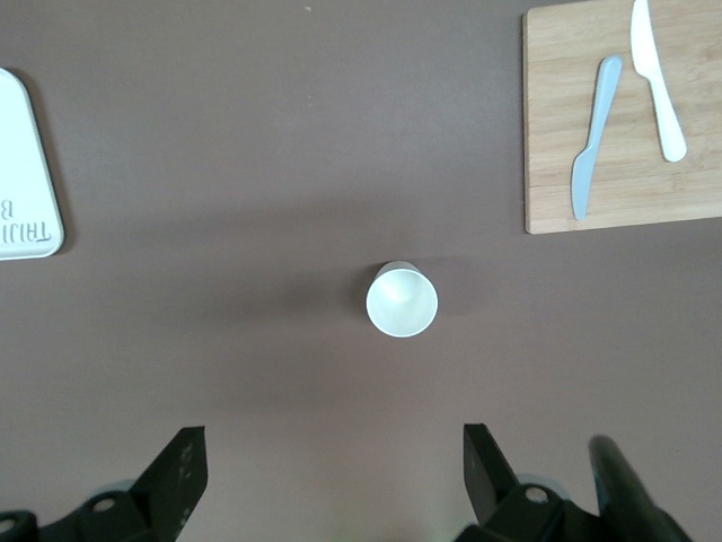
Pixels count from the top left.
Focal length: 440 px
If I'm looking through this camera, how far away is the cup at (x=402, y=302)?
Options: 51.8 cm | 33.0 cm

51.8 cm

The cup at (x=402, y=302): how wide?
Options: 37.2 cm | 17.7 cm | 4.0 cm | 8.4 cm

8.4 cm

